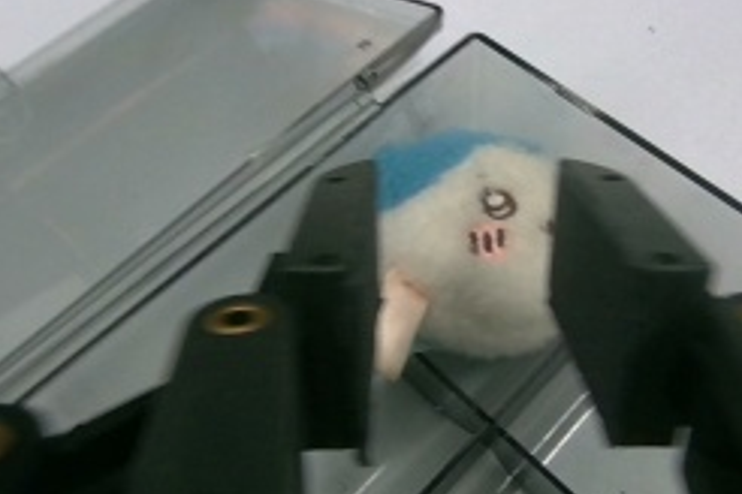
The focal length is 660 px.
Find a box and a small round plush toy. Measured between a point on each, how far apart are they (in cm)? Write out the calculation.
Box: at (7, 263), depth ≈ 18.0 cm
Small round plush toy: at (462, 179), depth ≈ 13.5 cm
Offset in the image plane ≈ 12.5 cm
Depth offset = 18.0 - 13.5 = 4.5 cm
Total distance = √(offset in the image plane² + depth offset²) = √(12.5² + 4.5²) = 13.3 cm
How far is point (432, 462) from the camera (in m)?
0.147
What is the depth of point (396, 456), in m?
0.149
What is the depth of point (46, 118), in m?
0.205
